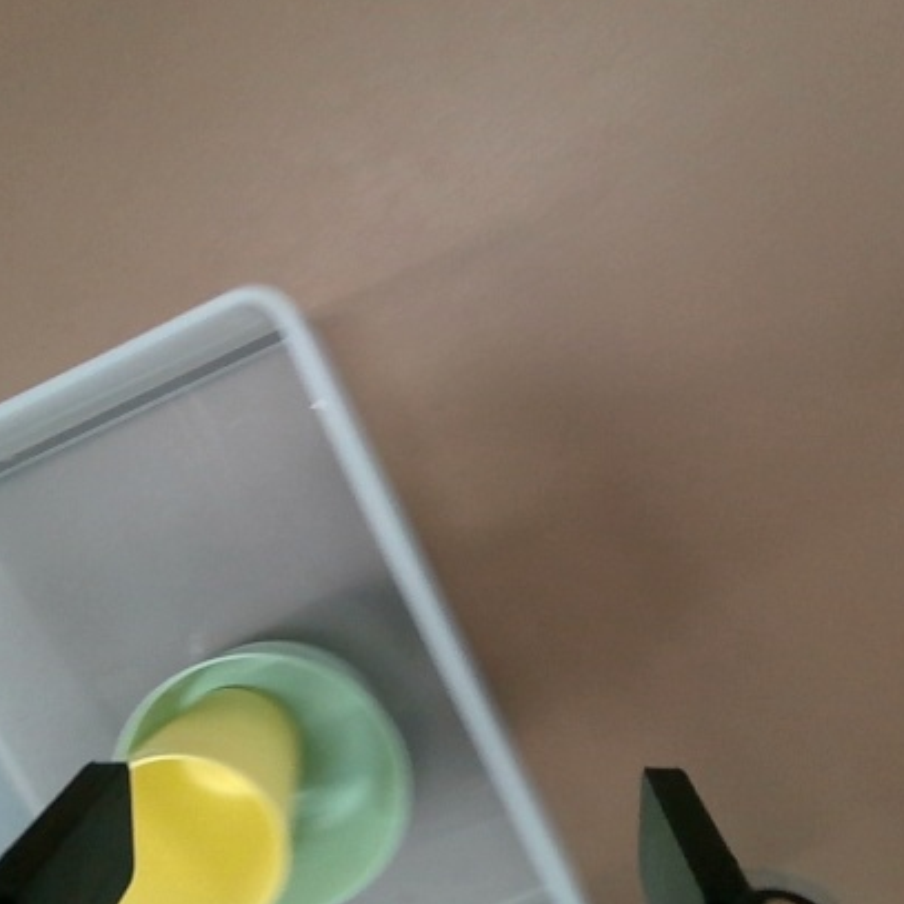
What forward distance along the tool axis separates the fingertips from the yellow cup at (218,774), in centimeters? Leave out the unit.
12.9
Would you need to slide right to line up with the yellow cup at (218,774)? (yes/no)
No
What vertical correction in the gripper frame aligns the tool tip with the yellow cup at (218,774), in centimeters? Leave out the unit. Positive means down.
6.0
